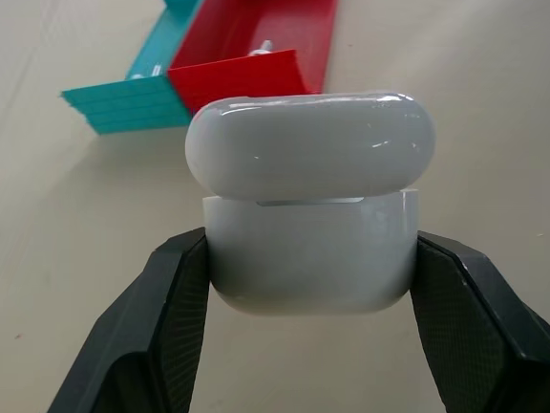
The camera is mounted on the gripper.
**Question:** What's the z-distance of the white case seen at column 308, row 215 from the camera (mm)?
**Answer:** 82 millimeters

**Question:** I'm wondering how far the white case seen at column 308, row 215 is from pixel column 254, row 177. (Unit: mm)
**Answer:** 15 millimeters

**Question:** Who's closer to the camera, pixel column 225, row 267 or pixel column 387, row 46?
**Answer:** Pixel column 225, row 267

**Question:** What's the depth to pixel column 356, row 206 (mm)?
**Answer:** 81 millimeters

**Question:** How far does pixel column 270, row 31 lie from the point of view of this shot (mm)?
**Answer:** 283 millimeters

